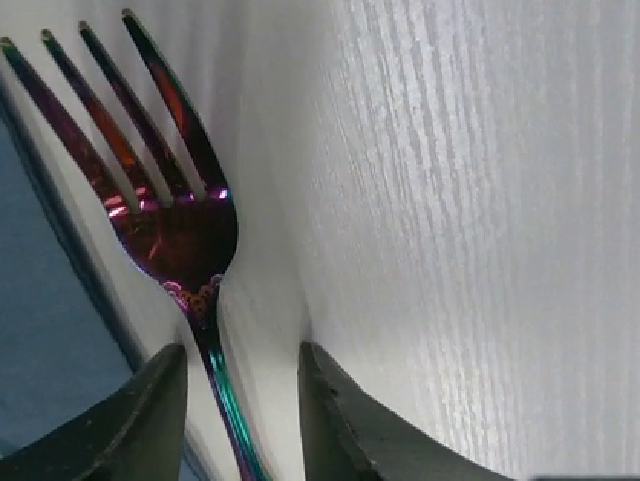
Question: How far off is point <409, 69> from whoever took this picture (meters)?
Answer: I'd say 0.116m.

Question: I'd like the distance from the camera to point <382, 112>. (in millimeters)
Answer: It's 120mm away.

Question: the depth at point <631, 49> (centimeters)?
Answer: That's 11.9cm.

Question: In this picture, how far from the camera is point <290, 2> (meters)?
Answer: The camera is 0.108m from point <290, 2>.

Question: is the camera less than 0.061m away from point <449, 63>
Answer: No.

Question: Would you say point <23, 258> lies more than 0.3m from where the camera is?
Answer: No.

